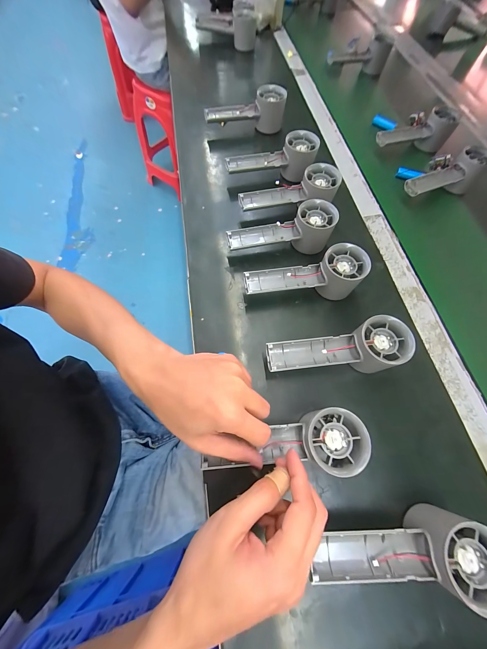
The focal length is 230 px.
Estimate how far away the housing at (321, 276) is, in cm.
31.2
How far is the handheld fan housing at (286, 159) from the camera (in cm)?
40.7
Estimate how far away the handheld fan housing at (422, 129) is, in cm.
47.4
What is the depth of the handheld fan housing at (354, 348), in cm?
27.4
